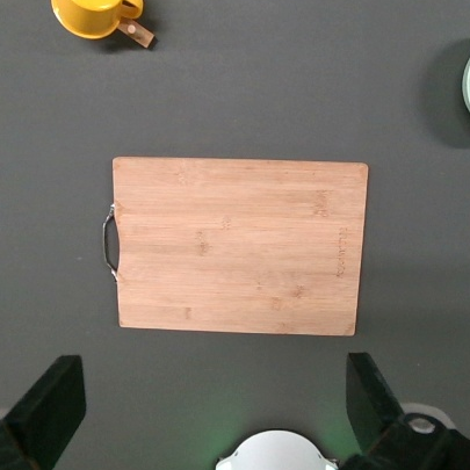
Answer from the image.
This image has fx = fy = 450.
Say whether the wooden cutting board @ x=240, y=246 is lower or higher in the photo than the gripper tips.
higher
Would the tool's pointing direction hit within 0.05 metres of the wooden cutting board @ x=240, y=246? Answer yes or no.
yes
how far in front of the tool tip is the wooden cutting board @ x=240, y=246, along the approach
roughly 44 centimetres
